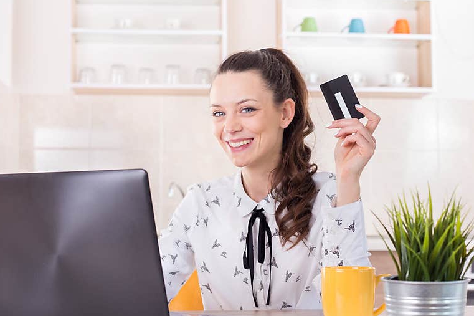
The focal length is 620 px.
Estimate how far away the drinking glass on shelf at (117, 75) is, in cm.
292.4
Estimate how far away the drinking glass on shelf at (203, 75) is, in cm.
291.6
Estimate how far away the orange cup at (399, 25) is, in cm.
301.6
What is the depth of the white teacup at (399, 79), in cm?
296.7
